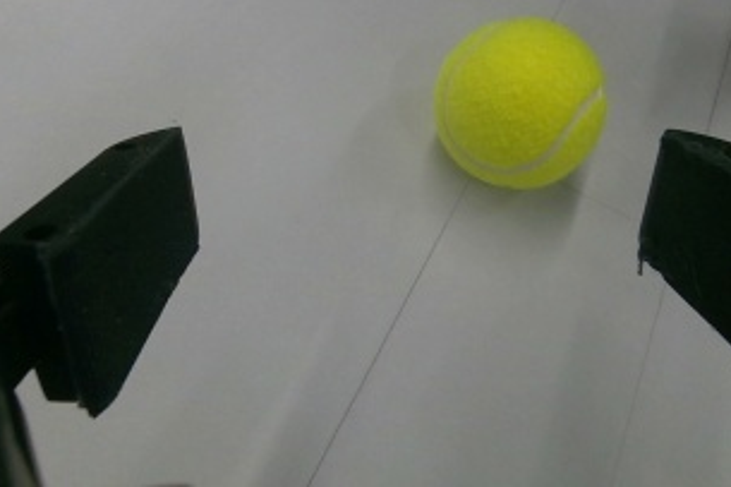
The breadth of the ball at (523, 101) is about 6.3 cm.
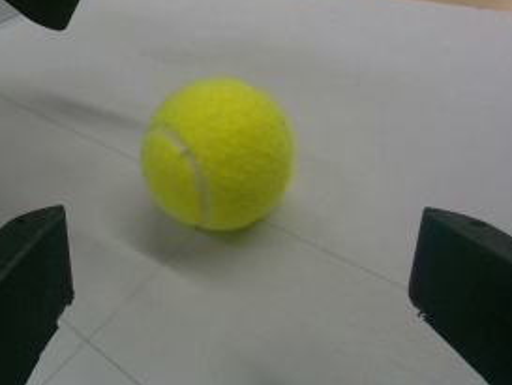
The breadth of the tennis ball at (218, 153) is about 6.3 cm.
